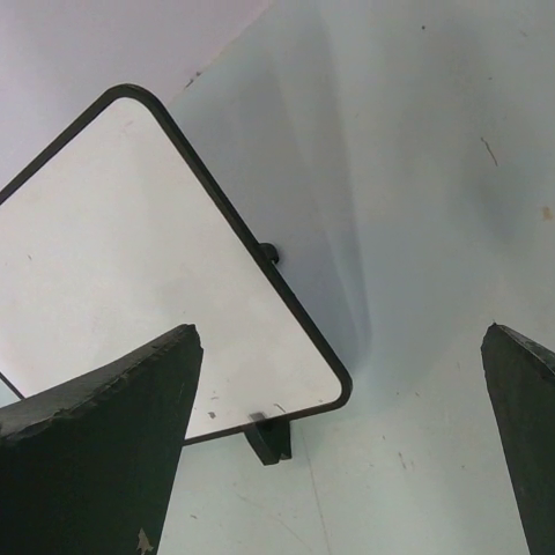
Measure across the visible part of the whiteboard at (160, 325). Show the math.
True size ≈ 23.9 cm
Opposite edges: (17, 174), (286, 458)
Size in pixels = √((286 − 17)² + (458 − 174)²) = 391 px
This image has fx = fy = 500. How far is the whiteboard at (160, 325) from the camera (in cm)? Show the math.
Depth = focal length × true size ÷ size in pixels = 500 × 23.9 ÷ 391 = 30.6 cm
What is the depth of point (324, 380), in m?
0.289
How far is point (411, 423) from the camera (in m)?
0.286
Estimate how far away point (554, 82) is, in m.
0.291
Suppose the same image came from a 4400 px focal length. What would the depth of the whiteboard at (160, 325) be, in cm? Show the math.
Depth = focal length × true size ÷ size in pixels = 4400 × 23.9 ÷ 391 = 269.0 cm
